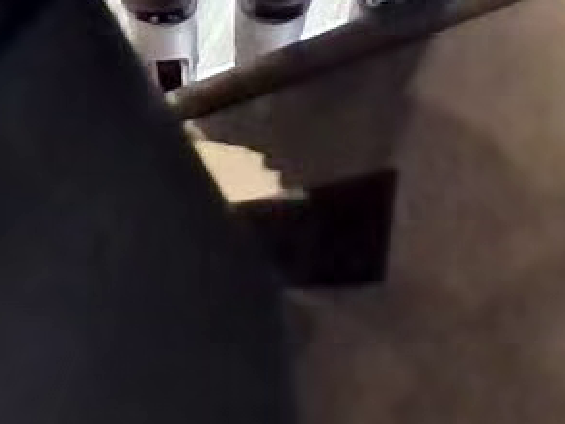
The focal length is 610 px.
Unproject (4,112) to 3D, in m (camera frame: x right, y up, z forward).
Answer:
(-0.028, 0.010, 0.059)

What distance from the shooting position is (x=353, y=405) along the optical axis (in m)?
0.135

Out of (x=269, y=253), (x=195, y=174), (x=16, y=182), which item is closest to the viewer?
(x=16, y=182)

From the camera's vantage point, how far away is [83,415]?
0.230 ft

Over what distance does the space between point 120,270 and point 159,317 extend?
0.038 feet

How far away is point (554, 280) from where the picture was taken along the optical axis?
0.133 meters

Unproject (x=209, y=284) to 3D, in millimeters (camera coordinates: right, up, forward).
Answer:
(-11, -11, 90)

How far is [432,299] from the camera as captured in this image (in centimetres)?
14.0

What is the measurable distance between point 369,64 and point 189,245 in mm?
58

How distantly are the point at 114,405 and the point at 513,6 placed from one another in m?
0.098

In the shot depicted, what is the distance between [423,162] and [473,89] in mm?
16

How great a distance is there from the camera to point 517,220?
0.138 m

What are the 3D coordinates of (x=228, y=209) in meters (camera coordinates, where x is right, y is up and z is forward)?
(-0.009, 0.000, 0.097)

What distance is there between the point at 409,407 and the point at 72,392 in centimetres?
8.3

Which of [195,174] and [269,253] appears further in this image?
[269,253]

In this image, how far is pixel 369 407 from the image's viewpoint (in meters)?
0.134

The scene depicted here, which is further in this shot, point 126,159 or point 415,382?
point 415,382

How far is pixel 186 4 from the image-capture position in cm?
11.7

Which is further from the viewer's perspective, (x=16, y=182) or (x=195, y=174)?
(x=195, y=174)

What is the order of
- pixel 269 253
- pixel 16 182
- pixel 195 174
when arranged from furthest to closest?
pixel 269 253
pixel 195 174
pixel 16 182

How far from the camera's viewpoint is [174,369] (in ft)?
0.276

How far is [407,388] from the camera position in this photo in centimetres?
13.4

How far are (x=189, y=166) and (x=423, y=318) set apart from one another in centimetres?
7.6
